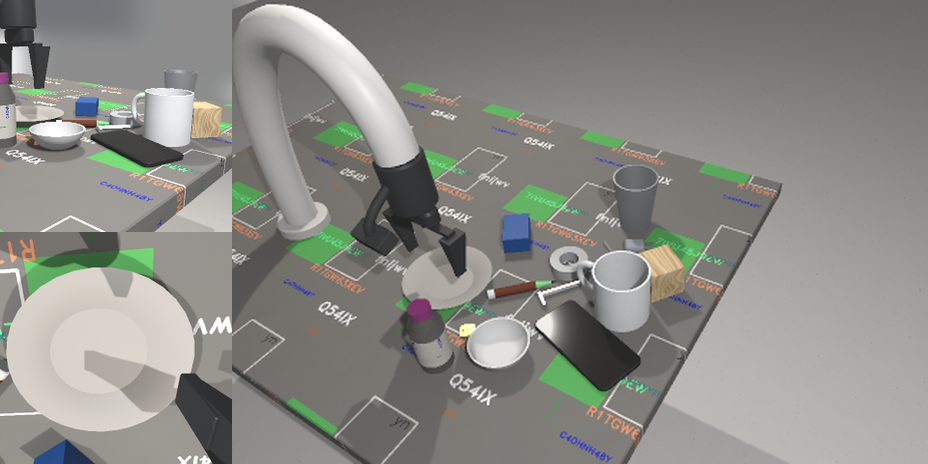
(1) Estimate depth: the plate near 99,348.
Solution: 177 mm
(2) The surface at 219,300 and the surface at 152,434: which is further from the camera?
Solution: the surface at 152,434
(3) Which of the two, the surface at 158,402 or the surface at 17,370, is further from the camera?
Solution: the surface at 158,402
(4) What is the true 3D distance from the surface at 158,402 to the plate near 99,348?
Solution: 68 mm
(5) depth of the surface at 73,328
Solution: 166 mm
(6) Based on this photo, what's the distance between the surface at 97,301 and the surface at 219,300?
Solution: 93 mm
(7) What's the as-the-crow-flies distance from the surface at 152,434 to the surface at 73,328?
Solution: 138 mm
(8) Checking: how far is the surface at 165,350 from my camera right now?
Solution: 177 mm
